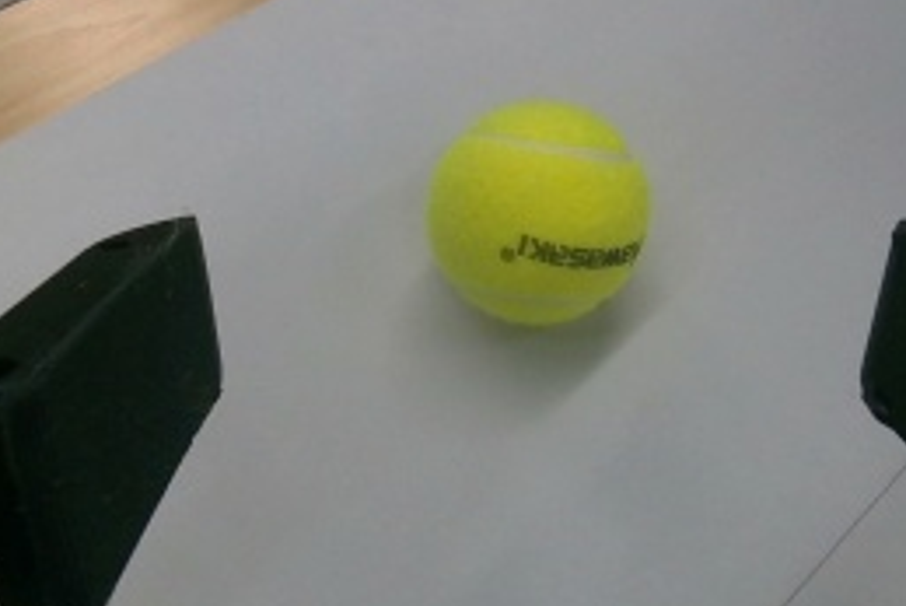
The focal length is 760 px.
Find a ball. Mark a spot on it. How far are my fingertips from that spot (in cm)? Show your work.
Where the fingertips would meet: at (526, 289), depth ≈ 10.8 cm
Ball: at (540, 211), depth ≈ 20.1 cm
Ahead = object depth - fingertip depth = 20.1 - 10.8 = 9.3 cm
Right of the fingertips ≈ 0.8 cm
Down from the fingertips ≈ -2.5 cm
Total distance = sqrt(ahead^2 + right^2 + down^2) = sqrt(9.3^2 + 0.8^2 + (-2.5)^2) = 9.7 cm
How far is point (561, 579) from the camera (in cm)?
21.1
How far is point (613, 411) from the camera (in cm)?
23.6
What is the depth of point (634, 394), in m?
0.239
